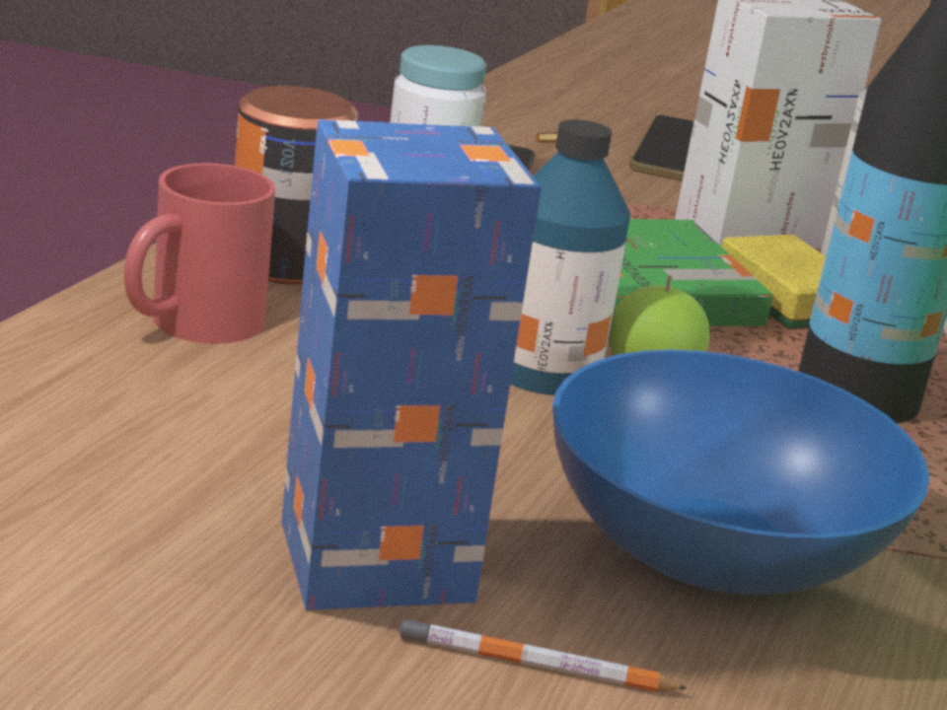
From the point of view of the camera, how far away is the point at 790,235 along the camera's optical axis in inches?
44.45

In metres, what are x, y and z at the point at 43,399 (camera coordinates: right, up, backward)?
(-0.226, -0.024, -0.838)

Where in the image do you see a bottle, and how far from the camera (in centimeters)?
(571, 260), 88.3 centimeters

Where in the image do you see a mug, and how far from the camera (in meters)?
(206,253), 0.897 meters

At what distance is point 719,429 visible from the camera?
2.775 ft

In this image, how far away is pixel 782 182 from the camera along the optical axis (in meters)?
1.149

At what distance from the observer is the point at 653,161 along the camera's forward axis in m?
1.309

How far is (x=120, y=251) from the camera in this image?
2590 millimetres

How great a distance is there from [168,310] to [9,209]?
6.213 ft

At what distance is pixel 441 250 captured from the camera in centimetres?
63.6

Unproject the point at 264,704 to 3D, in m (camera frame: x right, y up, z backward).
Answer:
(-0.084, -0.140, -0.639)

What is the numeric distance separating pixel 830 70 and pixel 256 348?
468 mm

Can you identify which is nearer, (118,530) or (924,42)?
(118,530)

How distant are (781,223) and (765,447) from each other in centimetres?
36.4

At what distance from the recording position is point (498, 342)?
66.2 cm

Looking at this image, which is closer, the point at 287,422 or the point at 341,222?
the point at 341,222

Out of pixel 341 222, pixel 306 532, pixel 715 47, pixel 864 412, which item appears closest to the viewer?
pixel 341 222

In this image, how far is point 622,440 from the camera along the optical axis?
827 millimetres

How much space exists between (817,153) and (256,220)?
1.481 feet
